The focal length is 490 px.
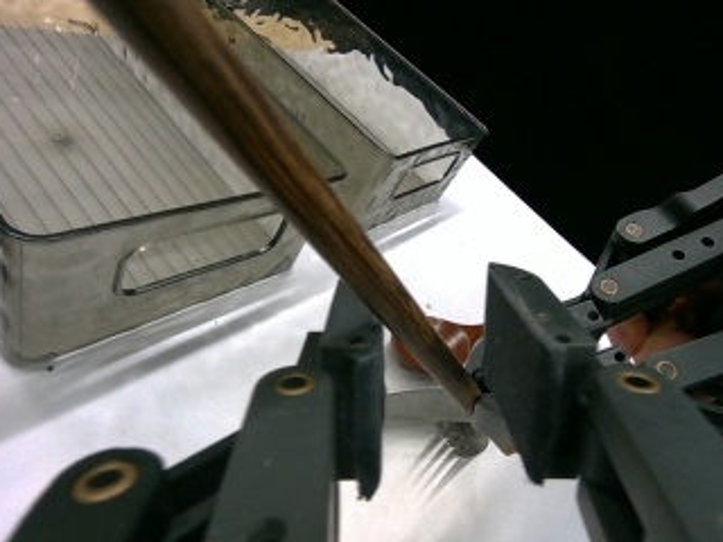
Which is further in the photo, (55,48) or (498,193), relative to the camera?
(498,193)

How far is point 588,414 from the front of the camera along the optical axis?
0.229 ft

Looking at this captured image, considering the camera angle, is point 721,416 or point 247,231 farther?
point 247,231

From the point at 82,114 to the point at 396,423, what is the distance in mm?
264

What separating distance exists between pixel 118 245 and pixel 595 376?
0.538ft

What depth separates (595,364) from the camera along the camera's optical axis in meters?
0.072

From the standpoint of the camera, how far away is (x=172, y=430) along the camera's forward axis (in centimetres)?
21.2

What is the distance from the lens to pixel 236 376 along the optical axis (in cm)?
24.1

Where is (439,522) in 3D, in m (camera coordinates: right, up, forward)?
(0.038, -0.123, 0.236)

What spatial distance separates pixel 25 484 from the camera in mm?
178

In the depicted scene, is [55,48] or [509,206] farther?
[509,206]

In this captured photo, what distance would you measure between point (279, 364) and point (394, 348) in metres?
0.073

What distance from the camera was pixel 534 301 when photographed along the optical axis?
86 mm

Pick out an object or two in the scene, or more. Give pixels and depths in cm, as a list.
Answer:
- fork [466, 441]: 27.0 cm

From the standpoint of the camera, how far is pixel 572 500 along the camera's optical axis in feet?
0.923

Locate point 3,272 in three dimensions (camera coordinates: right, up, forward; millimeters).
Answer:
(-115, 0, 166)

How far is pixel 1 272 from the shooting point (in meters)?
0.167

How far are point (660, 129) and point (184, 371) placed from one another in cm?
86.5
